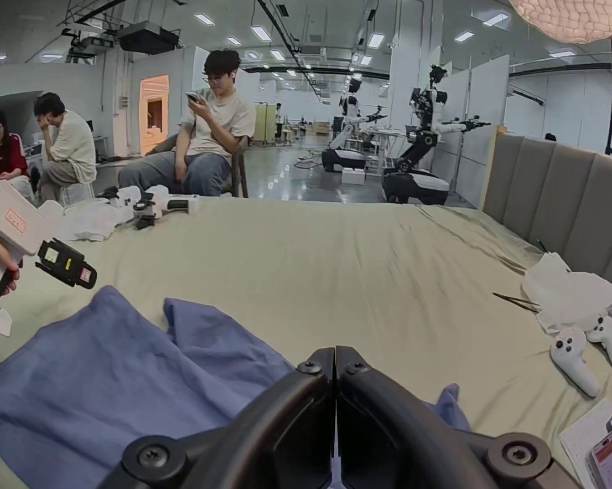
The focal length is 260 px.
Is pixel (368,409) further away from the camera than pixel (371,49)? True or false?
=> False
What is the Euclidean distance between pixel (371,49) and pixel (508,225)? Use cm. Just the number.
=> 734.8
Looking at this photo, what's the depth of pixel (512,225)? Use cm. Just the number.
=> 72.5
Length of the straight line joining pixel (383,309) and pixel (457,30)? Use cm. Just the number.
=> 810.8
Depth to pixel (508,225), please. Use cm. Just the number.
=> 75.1
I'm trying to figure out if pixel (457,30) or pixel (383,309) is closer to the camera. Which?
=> pixel (383,309)
